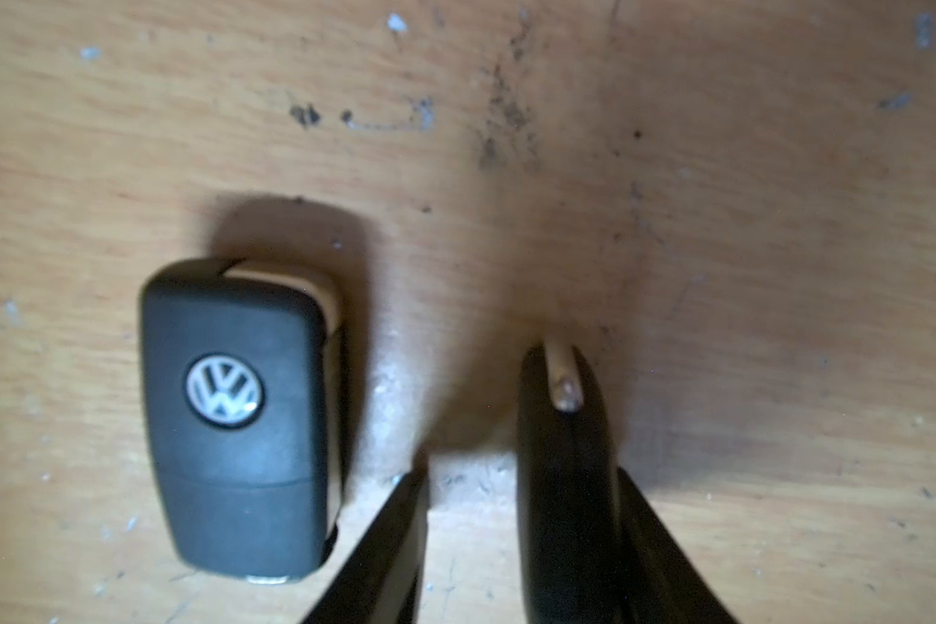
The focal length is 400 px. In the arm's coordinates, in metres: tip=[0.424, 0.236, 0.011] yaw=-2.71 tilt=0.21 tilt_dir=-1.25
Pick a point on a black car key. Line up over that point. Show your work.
Black car key: pixel (241, 334)
Where the gripper would land: (505, 492)
Gap right in the picture ≈ -0.045 m
Gap up in the picture ≈ 0.045 m
Picture right, in the arm's axes = (cos(yaw), sin(yaw)) = (cos(-2.71), sin(-2.71)) = (-0.908, -0.418)
Picture up, in the arm's axes = (-sin(yaw), cos(yaw)) = (0.418, -0.908)
Move = gap right × picture right + gap up × picture up = -0.045 × (-0.908, -0.418) + 0.045 × (0.418, -0.908) = (0.060, -0.022) m
Target = tip + move = (0.424, 0.236) + (0.060, -0.022) = (0.484, 0.214) m
Distance to move = √(0.060² + (-0.022)²) = 0.064 m
Already lined up (within 0.02 m)? 0.064 ≥ 0.02, so no
